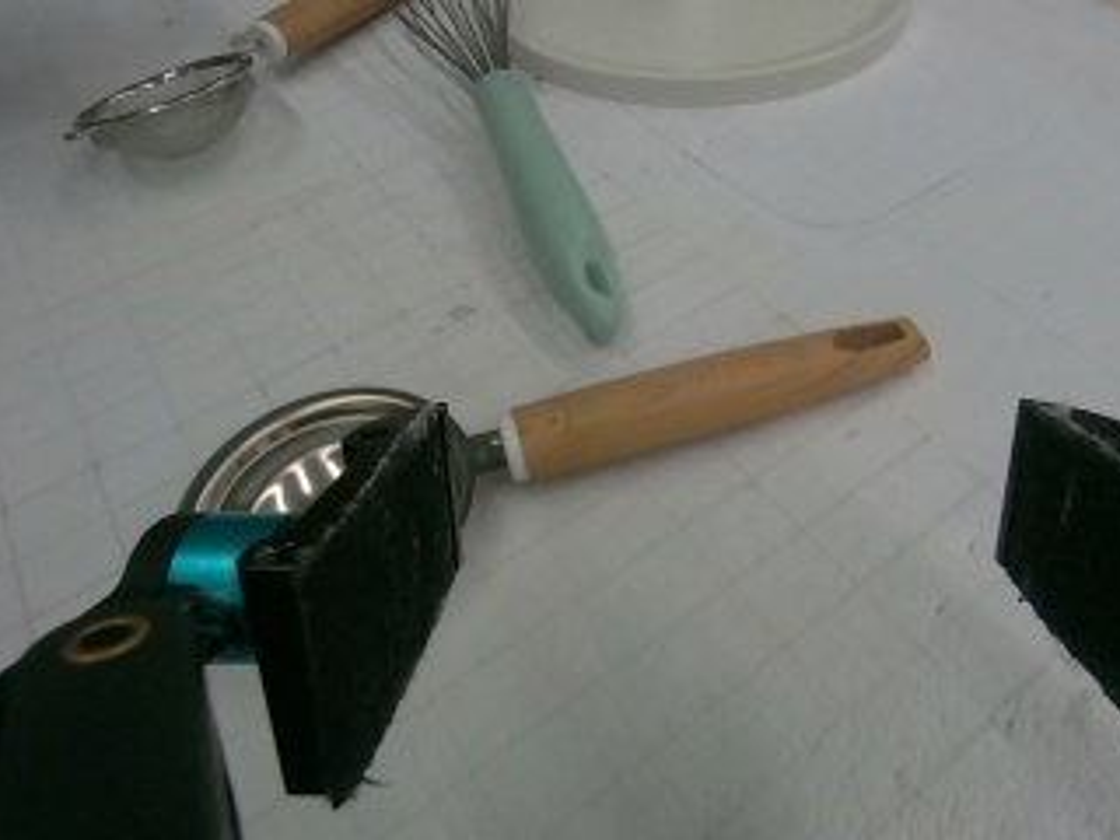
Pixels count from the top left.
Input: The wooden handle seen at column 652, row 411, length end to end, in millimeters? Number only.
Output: 118
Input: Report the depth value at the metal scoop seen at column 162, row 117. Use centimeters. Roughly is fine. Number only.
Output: 27
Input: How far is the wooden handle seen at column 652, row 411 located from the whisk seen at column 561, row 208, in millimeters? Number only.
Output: 84
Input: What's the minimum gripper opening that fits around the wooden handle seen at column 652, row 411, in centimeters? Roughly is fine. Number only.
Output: 2
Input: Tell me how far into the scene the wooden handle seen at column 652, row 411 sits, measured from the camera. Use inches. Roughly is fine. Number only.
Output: 8
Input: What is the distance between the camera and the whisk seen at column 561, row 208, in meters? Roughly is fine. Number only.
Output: 0.24
